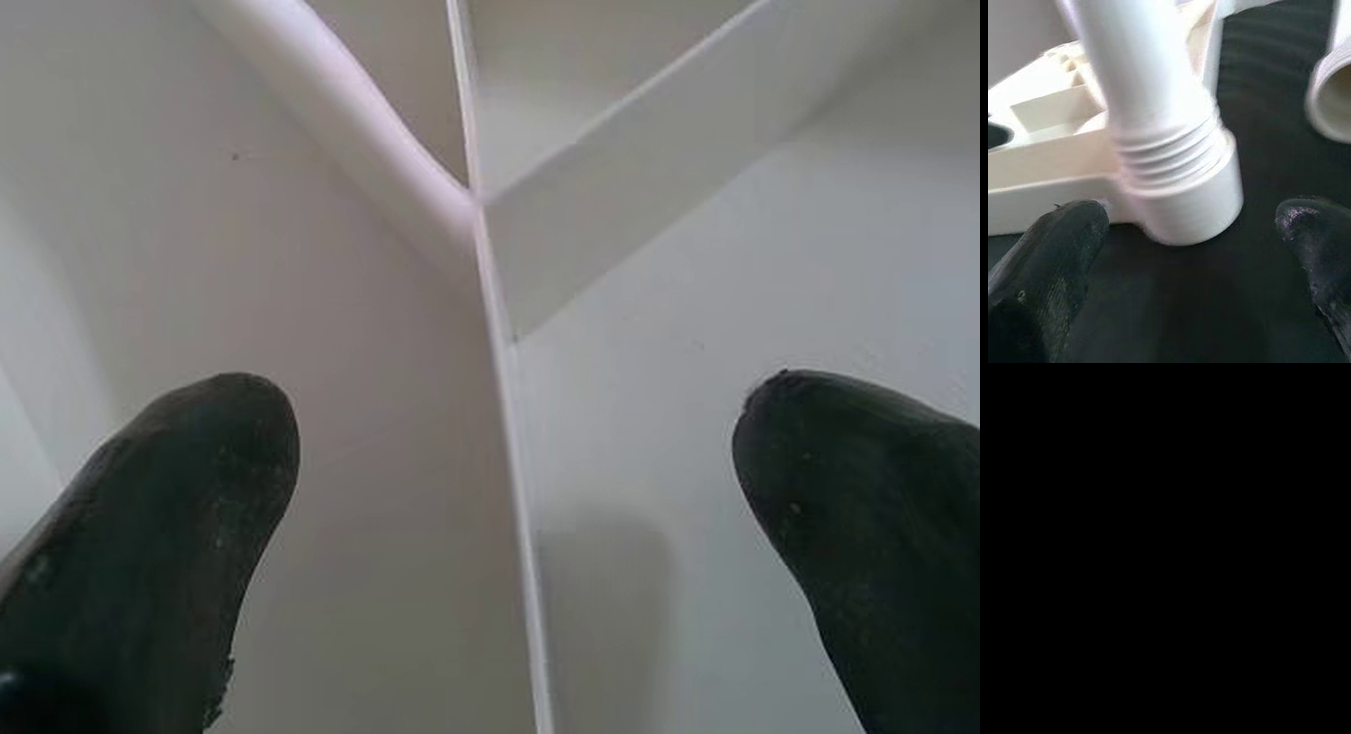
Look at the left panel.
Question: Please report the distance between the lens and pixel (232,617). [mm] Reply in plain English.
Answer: Seen from the camera, pixel (232,617) lies at a depth of 84 mm.

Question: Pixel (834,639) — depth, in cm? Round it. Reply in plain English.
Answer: Pixel (834,639) is at a depth of 8 cm.

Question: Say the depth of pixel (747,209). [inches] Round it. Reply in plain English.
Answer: From where the picture was taken, pixel (747,209) is about 6 in away.

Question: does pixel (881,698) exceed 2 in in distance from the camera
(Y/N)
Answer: Y

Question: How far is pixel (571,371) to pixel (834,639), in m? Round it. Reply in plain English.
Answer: The segment joining pixel (571,371) and pixel (834,639) has a length of 0.06 m.

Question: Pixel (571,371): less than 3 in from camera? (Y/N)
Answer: N

